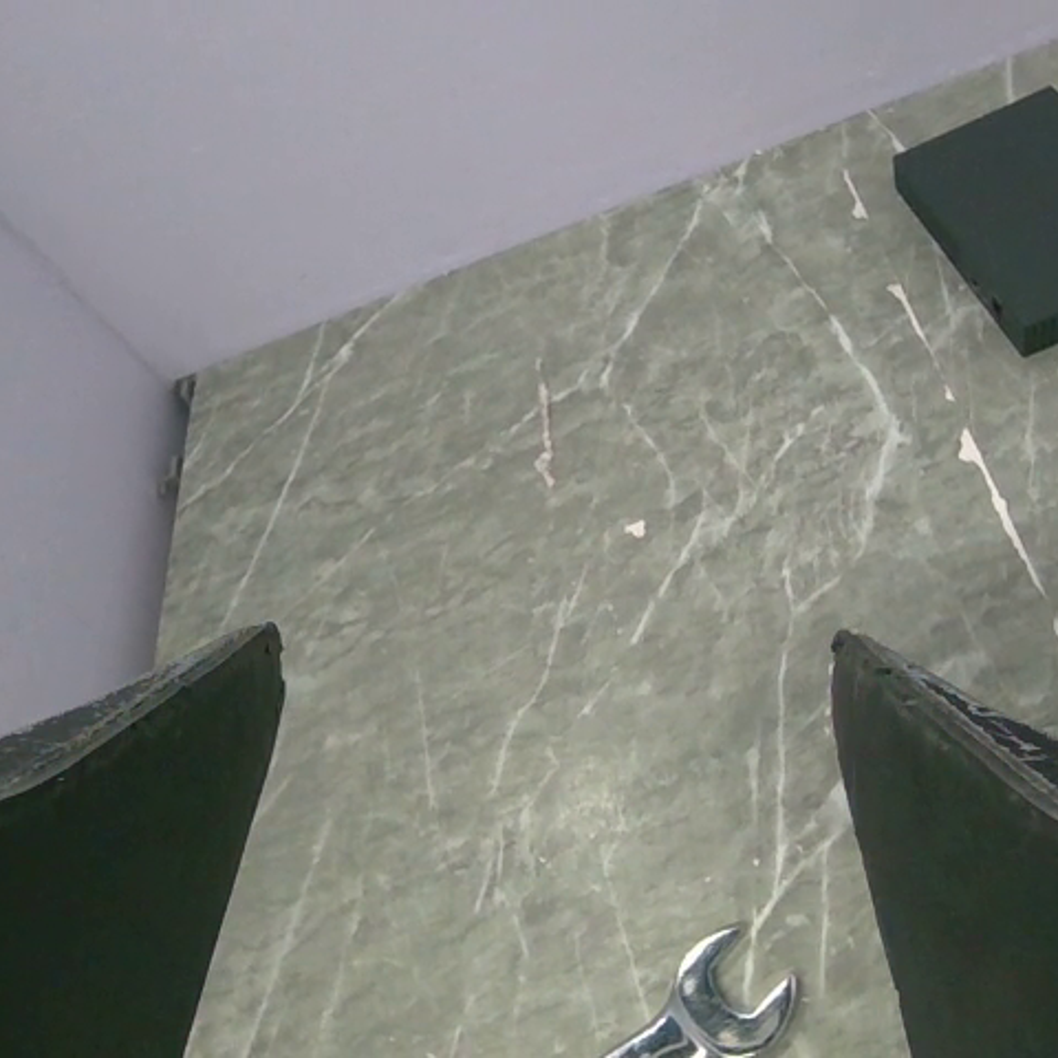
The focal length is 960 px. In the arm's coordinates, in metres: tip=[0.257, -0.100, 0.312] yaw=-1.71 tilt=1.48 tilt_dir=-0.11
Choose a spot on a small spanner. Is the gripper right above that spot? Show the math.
Small spanner: pixel (695, 1015)
Going straight down, the gripper lands at: (800, 967)
Offset right in the image ≈ -0.045 m
Offset up in the image ≈ -0.017 m
Image right, in the arm's axes = (cos(yaw), sin(yaw)) = (cos(-1.71), sin(-1.71)) = (-0.139, -0.990)
Image up, in the arm's axes = (-sin(yaw), cos(yaw)) = (0.990, -0.139)
Move = offset right × image right + offset up × image up = -0.045 × (-0.139, -0.990) + (-0.017) × (0.990, -0.139) = (-0.011, 0.047) m
New position = tip + move = (0.257, -0.100) + (-0.011, 0.047) = (0.246, -0.053) m
Distance to move = √((-0.011)² + 0.047²) = 0.048 m
Lined up (within 0.02 m)? 0.048 ≥ 0.02, so no
